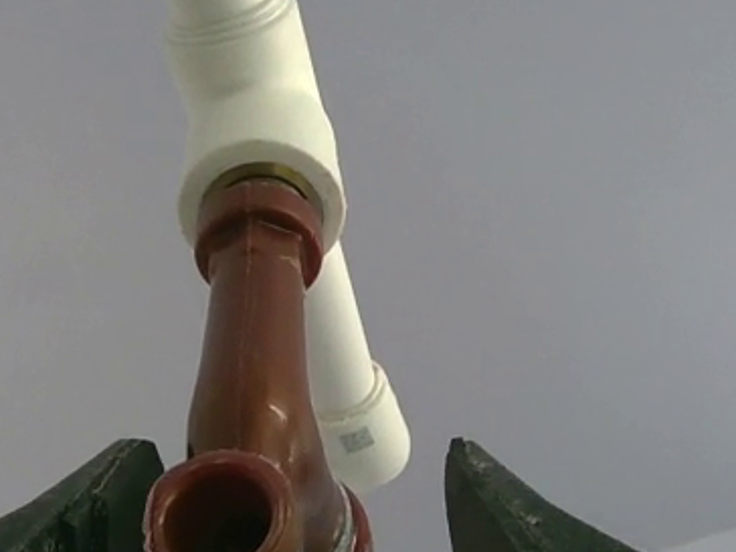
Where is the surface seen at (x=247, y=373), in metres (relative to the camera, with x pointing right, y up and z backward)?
(-0.021, -0.017, -0.134)

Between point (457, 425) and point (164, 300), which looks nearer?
point (164, 300)

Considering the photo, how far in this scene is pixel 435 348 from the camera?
54.9 centimetres

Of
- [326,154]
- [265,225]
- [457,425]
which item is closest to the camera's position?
[265,225]

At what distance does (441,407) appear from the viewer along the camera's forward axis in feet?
1.845

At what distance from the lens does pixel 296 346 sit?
146mm

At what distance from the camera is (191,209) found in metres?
0.183

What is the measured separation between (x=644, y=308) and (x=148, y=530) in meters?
0.505

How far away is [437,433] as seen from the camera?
56.8 cm

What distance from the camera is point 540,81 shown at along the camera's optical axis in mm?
500

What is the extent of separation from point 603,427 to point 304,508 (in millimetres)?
495

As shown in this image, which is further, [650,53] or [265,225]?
[650,53]

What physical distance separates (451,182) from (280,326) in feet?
1.249

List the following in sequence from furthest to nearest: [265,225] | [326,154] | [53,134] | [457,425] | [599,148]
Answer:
[457,425], [599,148], [53,134], [326,154], [265,225]

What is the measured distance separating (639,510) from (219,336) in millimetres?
546

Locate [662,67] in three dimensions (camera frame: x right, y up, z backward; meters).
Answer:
(0.179, 0.126, -0.504)

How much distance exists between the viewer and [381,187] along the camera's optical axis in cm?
51.2

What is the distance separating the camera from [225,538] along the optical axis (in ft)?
0.348

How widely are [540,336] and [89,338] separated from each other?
1.007ft

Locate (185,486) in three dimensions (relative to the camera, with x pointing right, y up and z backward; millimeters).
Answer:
(-24, -28, -102)

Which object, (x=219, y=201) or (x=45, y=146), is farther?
(x=45, y=146)

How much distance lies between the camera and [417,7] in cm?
47.6

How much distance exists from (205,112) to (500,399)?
1.365 ft
